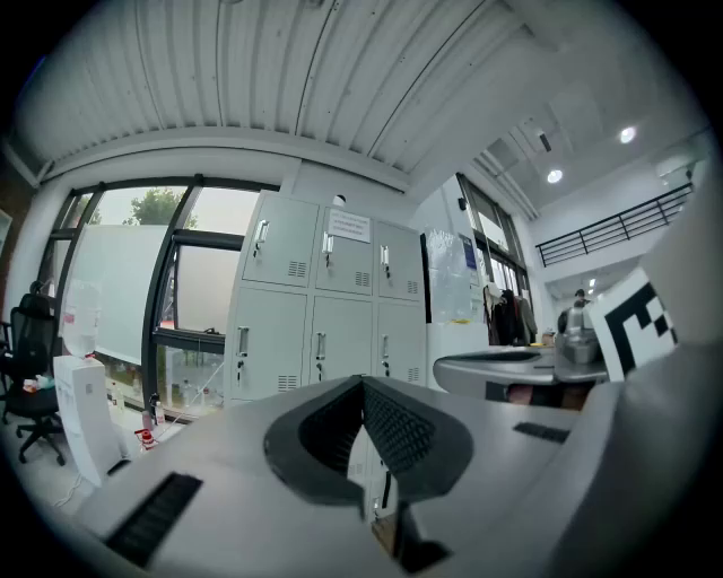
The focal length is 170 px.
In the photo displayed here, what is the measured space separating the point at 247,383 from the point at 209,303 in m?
1.134

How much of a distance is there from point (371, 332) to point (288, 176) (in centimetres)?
143.2

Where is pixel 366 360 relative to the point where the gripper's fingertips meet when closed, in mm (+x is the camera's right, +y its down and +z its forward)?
(20, 255, 610)

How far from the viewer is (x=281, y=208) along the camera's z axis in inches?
27.68

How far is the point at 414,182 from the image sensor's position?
61.78 inches

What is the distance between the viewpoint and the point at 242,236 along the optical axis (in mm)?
1249

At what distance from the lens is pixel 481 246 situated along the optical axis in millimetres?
2685

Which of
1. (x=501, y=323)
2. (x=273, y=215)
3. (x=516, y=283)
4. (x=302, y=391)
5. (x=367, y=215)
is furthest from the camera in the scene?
(x=516, y=283)

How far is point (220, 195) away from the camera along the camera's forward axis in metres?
1.309

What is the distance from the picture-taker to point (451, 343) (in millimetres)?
847

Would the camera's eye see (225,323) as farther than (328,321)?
Yes

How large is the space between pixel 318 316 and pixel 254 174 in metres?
1.637

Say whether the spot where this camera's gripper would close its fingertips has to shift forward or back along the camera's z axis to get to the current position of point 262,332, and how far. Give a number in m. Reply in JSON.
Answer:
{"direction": "forward", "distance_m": 0.473}

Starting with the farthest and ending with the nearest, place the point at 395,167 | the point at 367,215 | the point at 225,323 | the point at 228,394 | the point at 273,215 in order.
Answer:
the point at 395,167 > the point at 225,323 > the point at 367,215 > the point at 273,215 > the point at 228,394

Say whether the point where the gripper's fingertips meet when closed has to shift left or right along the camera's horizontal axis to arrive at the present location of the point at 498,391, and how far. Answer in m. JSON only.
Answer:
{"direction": "right", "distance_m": 0.080}

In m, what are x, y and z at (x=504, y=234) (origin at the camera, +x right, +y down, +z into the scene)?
(3.923, -1.548, 3.697)

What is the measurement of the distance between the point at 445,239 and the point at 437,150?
926 mm

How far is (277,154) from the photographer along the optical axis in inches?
48.74

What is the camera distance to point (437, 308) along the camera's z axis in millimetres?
966

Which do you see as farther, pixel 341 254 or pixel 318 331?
pixel 341 254

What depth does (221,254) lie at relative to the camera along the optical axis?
48.82 inches

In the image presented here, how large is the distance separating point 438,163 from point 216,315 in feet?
7.748

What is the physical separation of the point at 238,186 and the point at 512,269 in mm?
5228

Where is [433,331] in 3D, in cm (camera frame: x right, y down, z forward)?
(39.6, 22.0, 86.9)

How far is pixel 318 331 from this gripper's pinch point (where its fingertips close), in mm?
596

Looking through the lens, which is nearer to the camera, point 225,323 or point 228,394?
point 228,394

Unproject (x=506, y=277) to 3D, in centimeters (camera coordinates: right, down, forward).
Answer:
(316.5, -29.9, 301.4)
